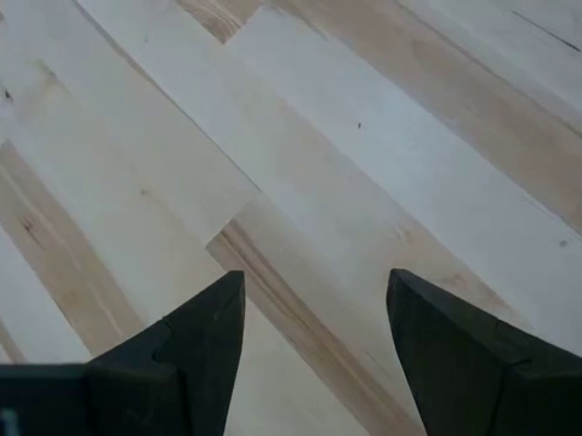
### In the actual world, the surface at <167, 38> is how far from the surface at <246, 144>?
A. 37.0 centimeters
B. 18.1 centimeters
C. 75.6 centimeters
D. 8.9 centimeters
D. 8.9 centimeters

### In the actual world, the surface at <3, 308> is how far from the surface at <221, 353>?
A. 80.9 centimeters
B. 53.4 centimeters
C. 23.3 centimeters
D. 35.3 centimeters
C. 23.3 centimeters

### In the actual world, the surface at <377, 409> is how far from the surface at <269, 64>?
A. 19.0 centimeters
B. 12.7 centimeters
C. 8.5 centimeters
A. 19.0 centimeters

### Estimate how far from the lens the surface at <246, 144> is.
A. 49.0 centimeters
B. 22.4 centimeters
B. 22.4 centimeters

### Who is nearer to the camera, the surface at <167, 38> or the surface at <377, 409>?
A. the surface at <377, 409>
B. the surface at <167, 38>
A. the surface at <377, 409>

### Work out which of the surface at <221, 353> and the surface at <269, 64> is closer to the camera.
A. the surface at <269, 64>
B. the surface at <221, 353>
B. the surface at <221, 353>

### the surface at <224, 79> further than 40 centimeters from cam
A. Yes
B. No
B. No

